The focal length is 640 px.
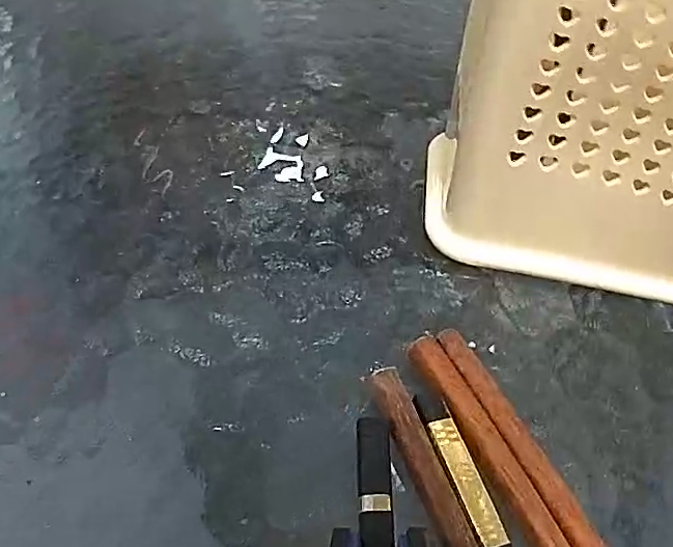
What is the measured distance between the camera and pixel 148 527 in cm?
12.4

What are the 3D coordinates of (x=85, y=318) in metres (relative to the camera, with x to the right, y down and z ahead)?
(-0.067, 0.010, 0.160)

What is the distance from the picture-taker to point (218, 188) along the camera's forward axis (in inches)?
7.76

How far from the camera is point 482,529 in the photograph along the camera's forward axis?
0.122m

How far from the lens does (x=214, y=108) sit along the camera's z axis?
228 mm

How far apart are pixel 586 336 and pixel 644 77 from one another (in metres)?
0.075

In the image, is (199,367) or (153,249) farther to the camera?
(153,249)

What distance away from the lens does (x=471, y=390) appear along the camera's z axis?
146 mm

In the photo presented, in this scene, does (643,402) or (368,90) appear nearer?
(643,402)

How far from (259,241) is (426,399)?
6.8 centimetres

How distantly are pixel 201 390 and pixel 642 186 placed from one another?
12.5 centimetres

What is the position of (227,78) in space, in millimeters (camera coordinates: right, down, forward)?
(-43, -78, 244)

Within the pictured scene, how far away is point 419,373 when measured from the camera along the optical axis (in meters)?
0.154

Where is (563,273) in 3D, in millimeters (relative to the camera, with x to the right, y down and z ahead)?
(66, -1, 178)

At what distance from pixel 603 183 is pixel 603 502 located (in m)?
0.082

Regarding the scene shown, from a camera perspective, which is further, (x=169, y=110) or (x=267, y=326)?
(x=169, y=110)

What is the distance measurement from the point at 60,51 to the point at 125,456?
0.670 feet

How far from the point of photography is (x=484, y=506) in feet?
0.412

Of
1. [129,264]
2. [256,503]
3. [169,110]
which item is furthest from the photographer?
[169,110]

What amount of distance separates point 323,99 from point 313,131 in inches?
0.88

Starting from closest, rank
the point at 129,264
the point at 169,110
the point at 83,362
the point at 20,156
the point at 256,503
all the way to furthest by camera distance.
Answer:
1. the point at 256,503
2. the point at 83,362
3. the point at 129,264
4. the point at 20,156
5. the point at 169,110

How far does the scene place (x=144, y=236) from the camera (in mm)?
181

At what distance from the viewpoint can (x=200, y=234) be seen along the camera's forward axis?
0.183 meters
